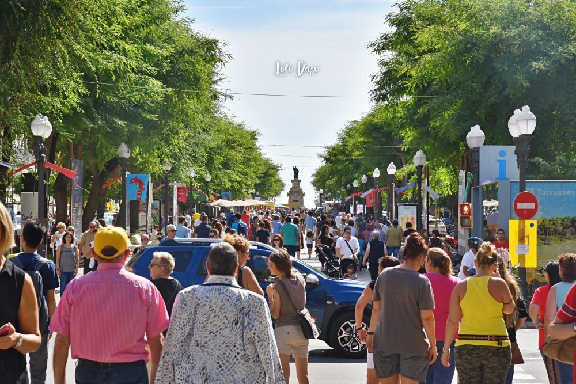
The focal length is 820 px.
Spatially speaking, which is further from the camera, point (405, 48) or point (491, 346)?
point (405, 48)

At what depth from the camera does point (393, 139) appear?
59.8 m

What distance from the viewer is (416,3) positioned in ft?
118

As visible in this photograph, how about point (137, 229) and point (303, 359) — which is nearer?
point (303, 359)

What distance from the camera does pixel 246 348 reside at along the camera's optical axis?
467cm

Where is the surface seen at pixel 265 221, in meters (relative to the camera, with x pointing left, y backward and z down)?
(0.72, -26.50, 0.97)

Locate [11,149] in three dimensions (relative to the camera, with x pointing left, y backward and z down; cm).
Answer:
(855, -2538, -130)

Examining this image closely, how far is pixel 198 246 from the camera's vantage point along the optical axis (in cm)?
1129

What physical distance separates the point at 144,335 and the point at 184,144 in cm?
3260

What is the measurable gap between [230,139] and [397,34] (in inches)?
1365

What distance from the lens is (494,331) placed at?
6.80 m

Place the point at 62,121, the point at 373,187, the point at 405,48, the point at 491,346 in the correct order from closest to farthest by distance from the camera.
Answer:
the point at 491,346 < the point at 62,121 < the point at 405,48 < the point at 373,187

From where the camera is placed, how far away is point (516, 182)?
17.8 metres

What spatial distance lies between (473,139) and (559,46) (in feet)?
30.9

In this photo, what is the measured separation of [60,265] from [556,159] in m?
20.0

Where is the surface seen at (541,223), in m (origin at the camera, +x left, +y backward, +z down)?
(-5.39, -17.44, 0.66)

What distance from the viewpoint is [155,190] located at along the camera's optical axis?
4256 cm

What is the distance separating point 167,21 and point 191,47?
1469mm

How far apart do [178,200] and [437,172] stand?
585 inches

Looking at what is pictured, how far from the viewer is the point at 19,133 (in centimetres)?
2408

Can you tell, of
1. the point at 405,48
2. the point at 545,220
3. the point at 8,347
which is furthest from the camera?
the point at 405,48

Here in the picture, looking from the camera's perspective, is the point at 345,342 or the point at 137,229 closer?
the point at 345,342

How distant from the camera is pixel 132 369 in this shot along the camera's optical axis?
504 cm
